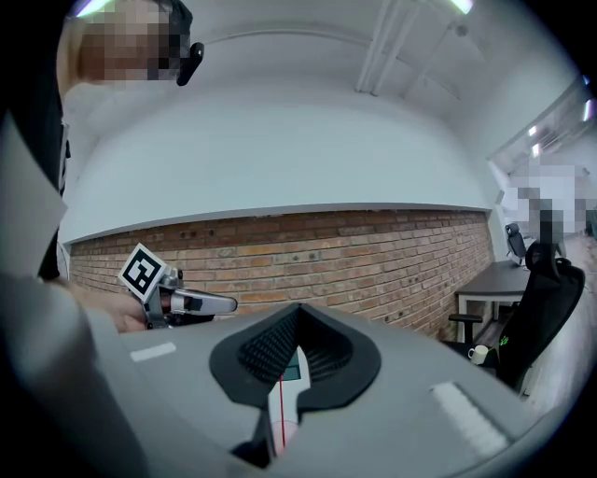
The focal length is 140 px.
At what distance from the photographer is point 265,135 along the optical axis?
28.21 inches

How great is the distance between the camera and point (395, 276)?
727mm

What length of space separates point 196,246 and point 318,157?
0.829m

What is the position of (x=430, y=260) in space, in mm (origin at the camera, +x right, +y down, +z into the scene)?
(909, 168, 778)

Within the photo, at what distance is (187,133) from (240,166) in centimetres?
60.4

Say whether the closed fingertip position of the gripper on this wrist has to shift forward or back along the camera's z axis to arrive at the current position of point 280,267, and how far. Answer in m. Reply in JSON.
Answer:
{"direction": "forward", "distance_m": 0.580}

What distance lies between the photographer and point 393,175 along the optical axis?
28.84 inches

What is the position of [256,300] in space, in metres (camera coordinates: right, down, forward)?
(-0.222, 0.313, 0.636)

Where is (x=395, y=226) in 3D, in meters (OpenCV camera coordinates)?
(0.609, -0.063, 0.806)

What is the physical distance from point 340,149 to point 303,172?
291 millimetres

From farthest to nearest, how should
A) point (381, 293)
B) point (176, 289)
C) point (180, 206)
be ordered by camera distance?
point (381, 293)
point (180, 206)
point (176, 289)

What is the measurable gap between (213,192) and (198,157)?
0.305 m

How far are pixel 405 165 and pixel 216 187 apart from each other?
1164mm

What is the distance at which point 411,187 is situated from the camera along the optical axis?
2.401 feet

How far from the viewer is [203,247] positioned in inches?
26.31

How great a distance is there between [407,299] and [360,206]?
63.7 centimetres

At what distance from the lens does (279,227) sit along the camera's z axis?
733 millimetres

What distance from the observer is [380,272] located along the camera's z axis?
2.381ft

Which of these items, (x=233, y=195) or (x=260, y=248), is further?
(x=260, y=248)

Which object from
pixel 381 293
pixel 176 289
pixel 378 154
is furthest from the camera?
pixel 378 154

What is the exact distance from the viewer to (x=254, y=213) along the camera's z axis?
654mm

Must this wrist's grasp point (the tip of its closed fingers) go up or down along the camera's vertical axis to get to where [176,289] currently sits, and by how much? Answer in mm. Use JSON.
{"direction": "down", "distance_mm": 27}

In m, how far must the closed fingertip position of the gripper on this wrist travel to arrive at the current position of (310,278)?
0.604

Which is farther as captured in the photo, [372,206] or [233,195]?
[372,206]

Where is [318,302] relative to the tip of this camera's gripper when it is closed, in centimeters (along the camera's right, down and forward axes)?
(9.3, 27.6, 55.5)

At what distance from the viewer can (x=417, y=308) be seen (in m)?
0.690

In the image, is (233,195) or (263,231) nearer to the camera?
(233,195)
